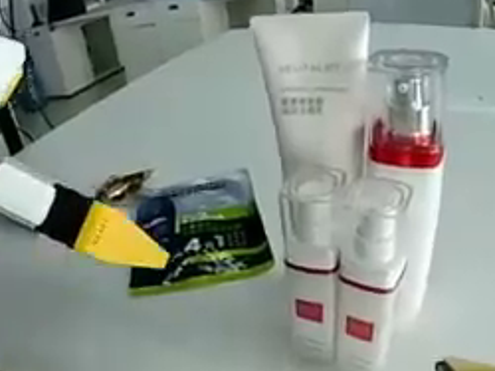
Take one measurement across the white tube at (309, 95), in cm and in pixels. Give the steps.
Physical span ≈ 4.9 cm
Edges: (268, 95), (363, 95)
Apparent span = 363 - 268 = 95 px
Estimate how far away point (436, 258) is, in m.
0.28
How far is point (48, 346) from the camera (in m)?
0.28
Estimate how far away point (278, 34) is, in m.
0.20
